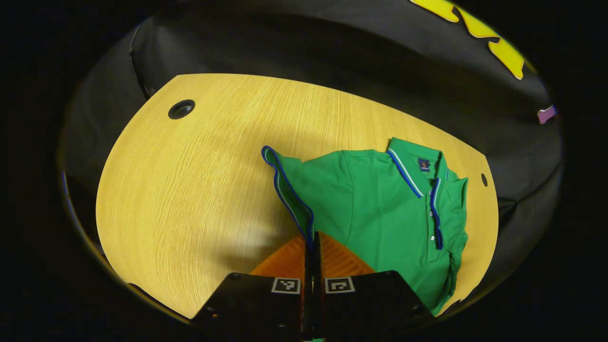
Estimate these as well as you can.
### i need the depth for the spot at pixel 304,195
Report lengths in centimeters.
16.9 centimeters

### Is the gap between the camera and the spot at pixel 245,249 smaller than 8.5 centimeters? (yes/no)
no

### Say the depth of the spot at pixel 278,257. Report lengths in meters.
0.093 meters

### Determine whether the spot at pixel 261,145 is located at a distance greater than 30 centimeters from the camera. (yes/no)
no

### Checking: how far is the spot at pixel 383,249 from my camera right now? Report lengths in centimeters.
16.0 centimeters

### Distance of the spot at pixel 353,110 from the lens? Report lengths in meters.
0.238 meters

